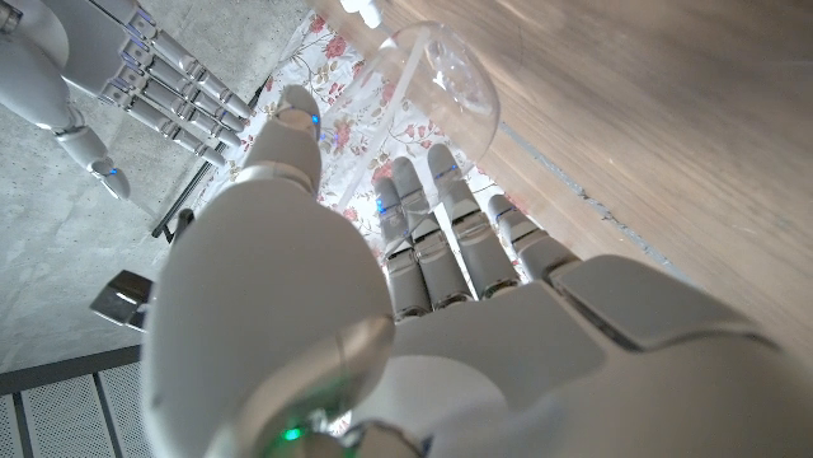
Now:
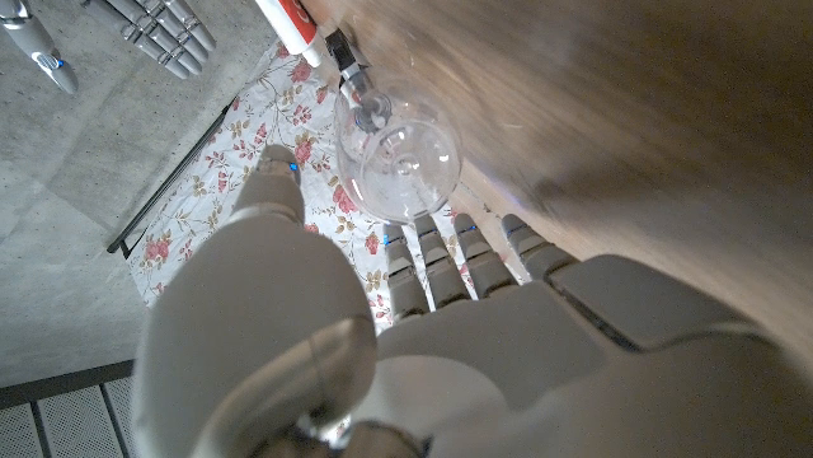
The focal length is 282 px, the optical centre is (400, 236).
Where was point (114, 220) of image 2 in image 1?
[157, 206]
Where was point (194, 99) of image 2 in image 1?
[228, 81]
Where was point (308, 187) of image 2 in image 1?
[346, 171]
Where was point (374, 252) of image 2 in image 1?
hidden
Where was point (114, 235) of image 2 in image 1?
[157, 220]
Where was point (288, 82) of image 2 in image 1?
[323, 58]
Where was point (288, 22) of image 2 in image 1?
out of view
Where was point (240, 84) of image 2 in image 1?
[273, 63]
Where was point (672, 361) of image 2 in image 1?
on the gripper
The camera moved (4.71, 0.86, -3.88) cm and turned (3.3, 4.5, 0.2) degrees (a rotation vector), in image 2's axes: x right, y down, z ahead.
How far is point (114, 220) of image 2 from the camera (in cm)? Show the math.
Match in image 1: (157, 206)
Lens distortion: small
Without the rotation = (157, 206) rotated by (-3.3, -4.5, -0.2) degrees = (117, 222)
Shift in x = 117 − 114 = 3 px, too small to triangulate
Depth ≈ 89.8 cm
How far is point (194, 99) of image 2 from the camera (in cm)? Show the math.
Match in image 1: (228, 81)
Lens distortion: small, but non-square pixels can throw off triangulation
Depth ≈ 82.9 cm
